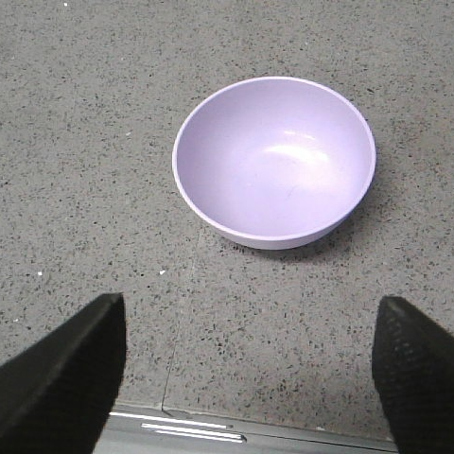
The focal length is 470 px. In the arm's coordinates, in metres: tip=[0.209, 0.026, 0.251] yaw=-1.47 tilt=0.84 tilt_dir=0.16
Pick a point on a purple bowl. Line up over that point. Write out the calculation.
Purple bowl: pixel (274, 156)
Spot straight below the gripper: (263, 400)
Error right in the image ≈ 0.010 m
Error up in the image ≈ 0.175 m
Image right, in the arm's axes = (cos(yaw), sin(yaw)) = (cos(-1.47), sin(-1.47)) = (0.101, -0.995)
Image up, in the arm's axes = (-sin(yaw), cos(yaw)) = (0.995, 0.101)
Move = error right × image right + error up × image up = 0.010 × (0.101, -0.995) + 0.175 × (0.995, 0.101) = (0.175, 0.008) m
New position = tip + move = (0.209, 0.026) + (0.175, 0.008) = (0.384, 0.034) m
Distance to move = √(0.175² + 0.008²) = 0.175 m
Lined up before moving (within 0.02 m)? 0.175 ≥ 0.02, so no
